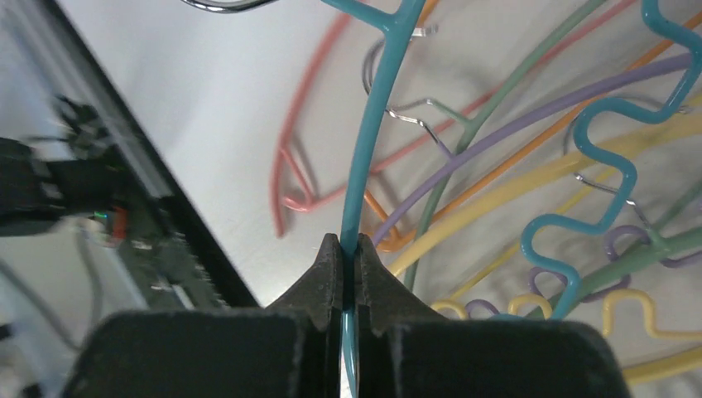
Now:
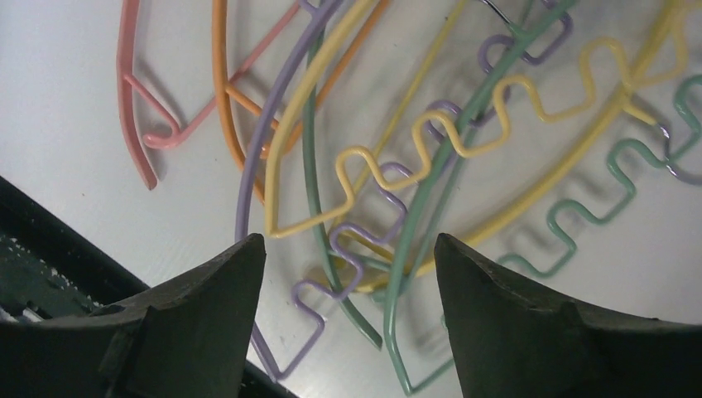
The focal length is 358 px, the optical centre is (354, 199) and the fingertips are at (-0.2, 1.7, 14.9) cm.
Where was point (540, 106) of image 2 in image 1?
[653, 322]
